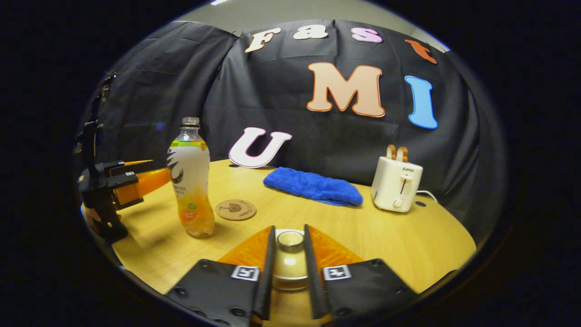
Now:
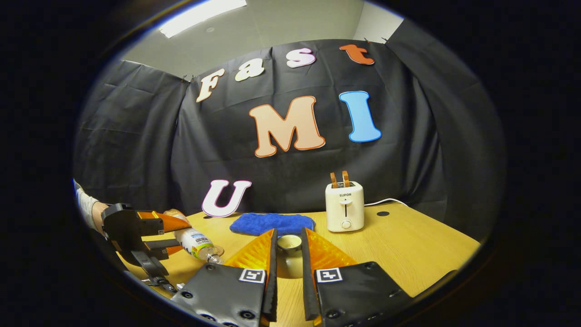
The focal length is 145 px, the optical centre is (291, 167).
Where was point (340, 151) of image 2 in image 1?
[396, 128]
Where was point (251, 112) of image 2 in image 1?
[311, 66]
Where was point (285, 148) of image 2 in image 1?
[342, 107]
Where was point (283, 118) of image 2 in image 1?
[345, 79]
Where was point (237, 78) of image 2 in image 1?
[295, 36]
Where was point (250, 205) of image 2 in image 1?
[283, 161]
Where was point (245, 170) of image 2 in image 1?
[289, 121]
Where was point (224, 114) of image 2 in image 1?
[277, 64]
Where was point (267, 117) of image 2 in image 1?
[327, 74]
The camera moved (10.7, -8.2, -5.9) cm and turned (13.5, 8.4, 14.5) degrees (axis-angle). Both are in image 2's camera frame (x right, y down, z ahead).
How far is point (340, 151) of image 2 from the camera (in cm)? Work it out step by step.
Match in image 1: (396, 128)
Lens distortion: too large to triangulate
Depth ~ 65.9 cm
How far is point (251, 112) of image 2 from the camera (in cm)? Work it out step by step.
Match in image 1: (311, 66)
Lens distortion: too large to triangulate
Depth ~ 79.5 cm
